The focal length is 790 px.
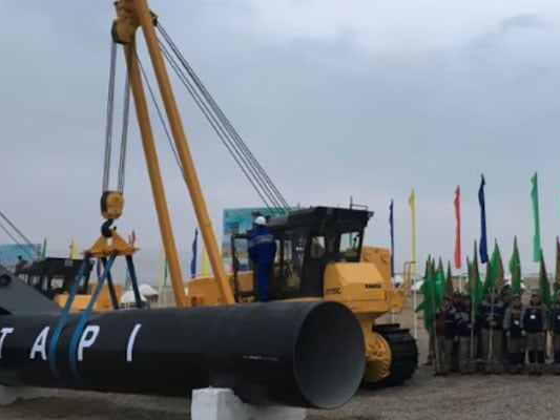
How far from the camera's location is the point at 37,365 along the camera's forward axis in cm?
1017

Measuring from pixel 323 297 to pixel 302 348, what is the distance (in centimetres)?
559

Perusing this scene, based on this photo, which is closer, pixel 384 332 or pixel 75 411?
pixel 75 411

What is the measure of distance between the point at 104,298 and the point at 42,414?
392 inches

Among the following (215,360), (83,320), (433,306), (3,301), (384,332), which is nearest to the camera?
(215,360)

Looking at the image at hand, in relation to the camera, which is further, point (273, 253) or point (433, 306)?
point (433, 306)

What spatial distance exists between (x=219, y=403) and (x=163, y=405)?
14.3 ft

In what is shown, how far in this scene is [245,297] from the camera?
1469 centimetres

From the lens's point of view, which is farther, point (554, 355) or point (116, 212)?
point (554, 355)

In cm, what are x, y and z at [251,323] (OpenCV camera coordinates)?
(-30, 119, 824)

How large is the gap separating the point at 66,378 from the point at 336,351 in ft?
11.7

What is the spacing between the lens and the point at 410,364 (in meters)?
14.5

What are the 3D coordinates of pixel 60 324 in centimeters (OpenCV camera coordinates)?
(-284, 149, 1018)

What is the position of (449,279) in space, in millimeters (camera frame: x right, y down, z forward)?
(3967, 1639, 18440)

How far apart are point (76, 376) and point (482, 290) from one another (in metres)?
10.3

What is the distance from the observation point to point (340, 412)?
1092 centimetres

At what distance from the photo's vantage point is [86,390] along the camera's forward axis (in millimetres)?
9828

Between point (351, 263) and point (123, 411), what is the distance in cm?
503

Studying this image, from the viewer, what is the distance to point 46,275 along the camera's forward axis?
805 inches

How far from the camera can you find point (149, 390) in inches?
355

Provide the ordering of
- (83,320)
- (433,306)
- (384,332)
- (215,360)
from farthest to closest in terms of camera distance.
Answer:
(433,306) → (384,332) → (83,320) → (215,360)

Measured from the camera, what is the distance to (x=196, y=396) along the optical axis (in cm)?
820

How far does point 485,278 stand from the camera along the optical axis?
56.9ft
